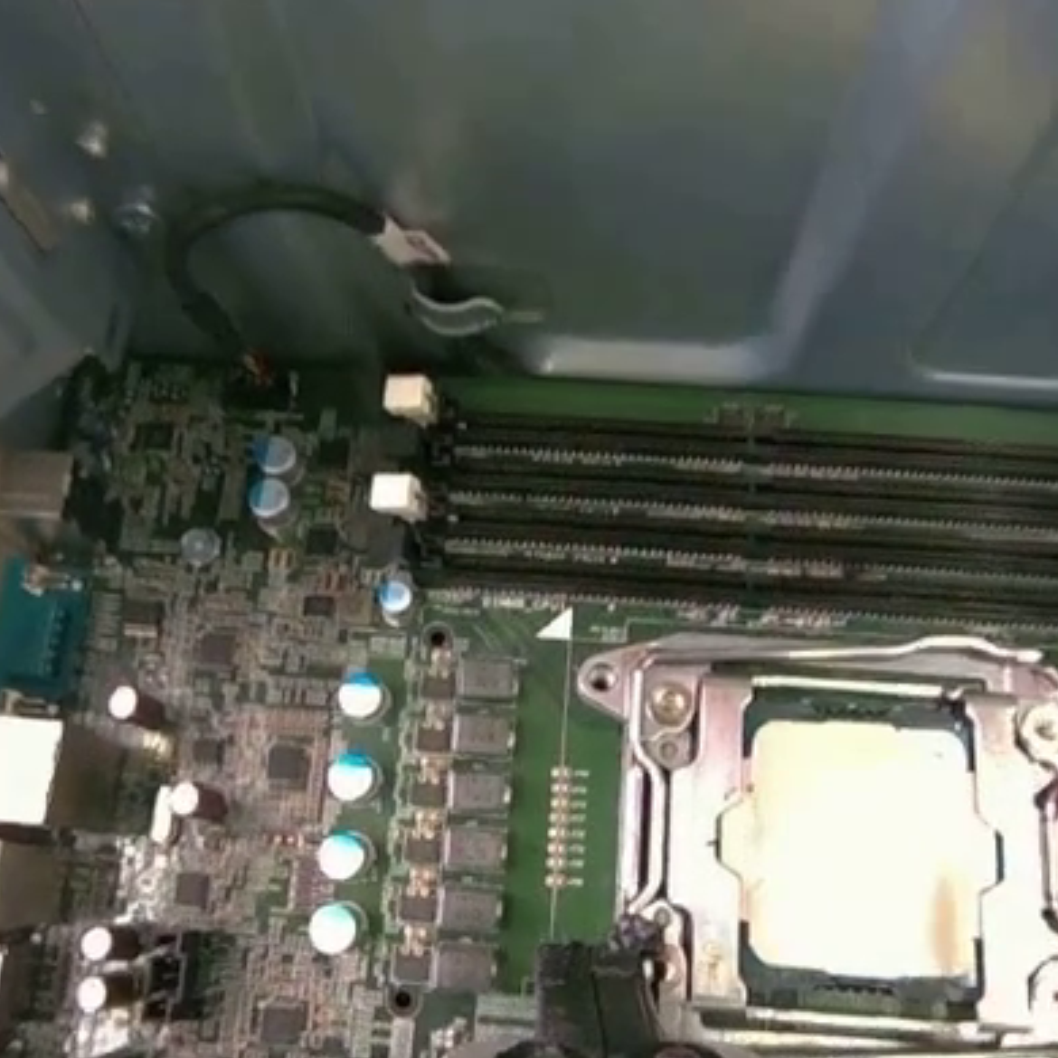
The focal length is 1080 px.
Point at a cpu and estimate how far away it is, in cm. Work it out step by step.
Position in the image: (855, 839)
Opposite edges: (717, 846), (991, 852)
Size in pixels = sqrt((991 - 717)^2 + (852 - 846)^2) = 274 px
Physical size ≈ 4.9 cm
Distance from the camera = focal length * physical size / size in pixels = 1080 * 4.9 / 274 = 19.3 cm
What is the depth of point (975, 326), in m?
0.200
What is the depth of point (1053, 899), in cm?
19.1
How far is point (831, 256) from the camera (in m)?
0.184
